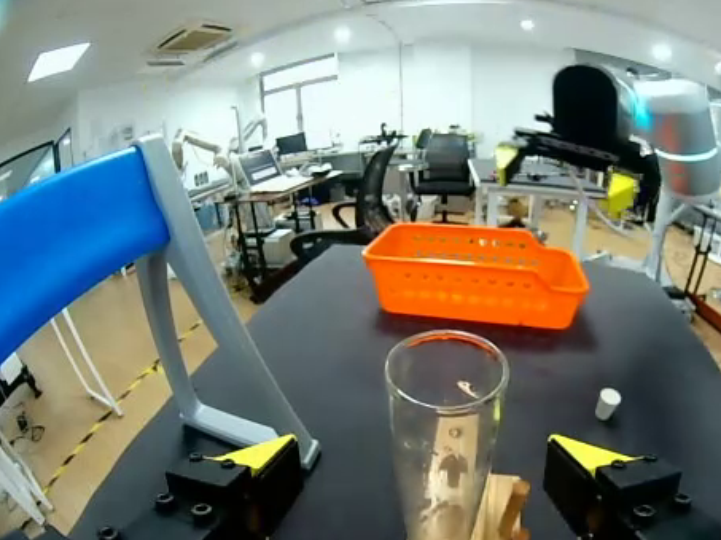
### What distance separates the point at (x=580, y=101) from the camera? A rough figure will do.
0.24 metres

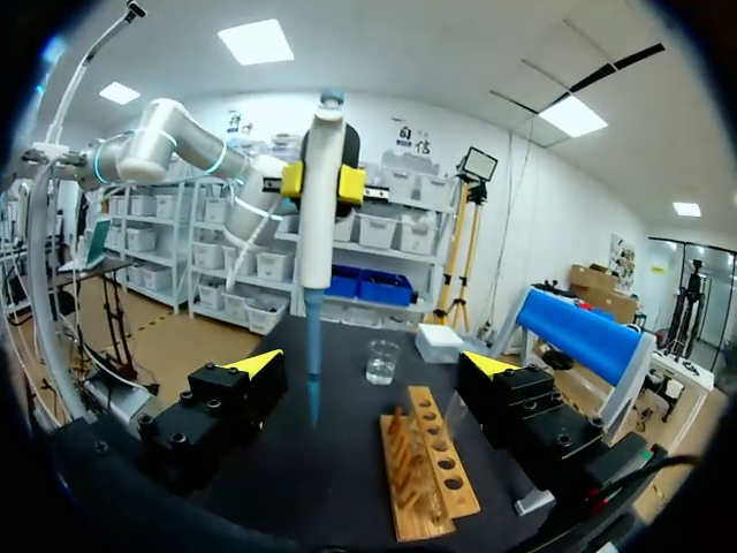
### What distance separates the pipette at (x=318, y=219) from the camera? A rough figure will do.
0.16 metres

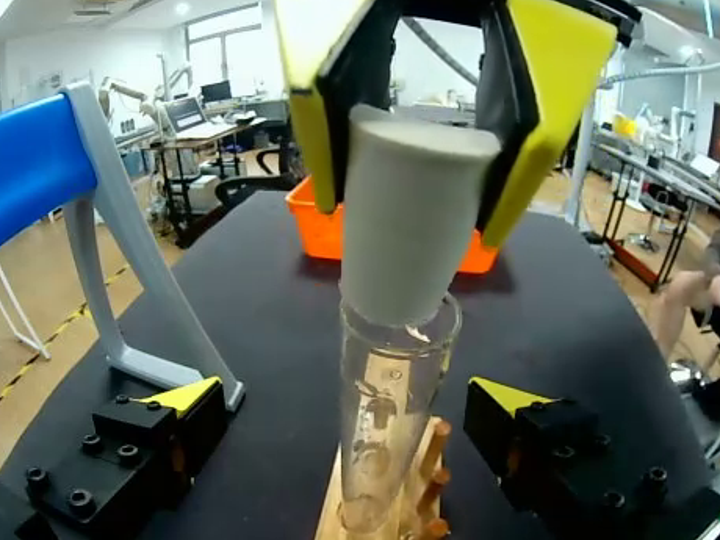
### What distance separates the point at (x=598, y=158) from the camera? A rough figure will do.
3.92 metres

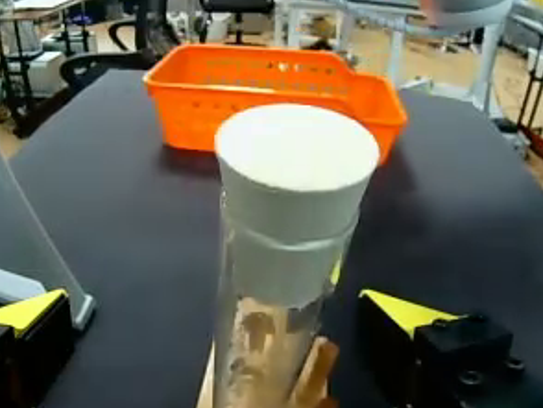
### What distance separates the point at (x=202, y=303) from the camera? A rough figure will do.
0.29 metres

